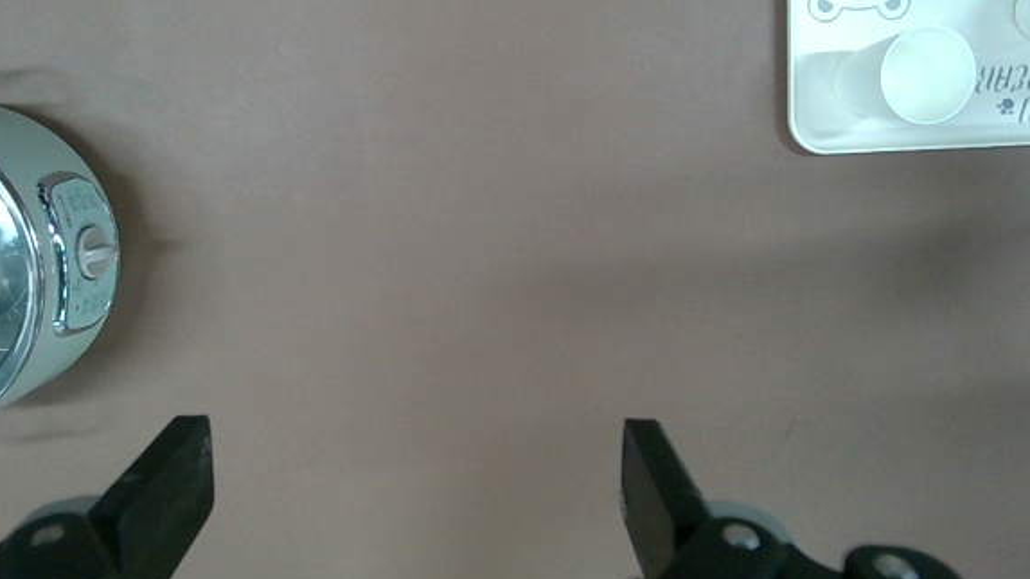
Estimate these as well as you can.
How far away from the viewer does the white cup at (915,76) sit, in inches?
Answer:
Approximately 20.9 in.
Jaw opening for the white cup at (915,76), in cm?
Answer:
My estimate is 6.6 cm.
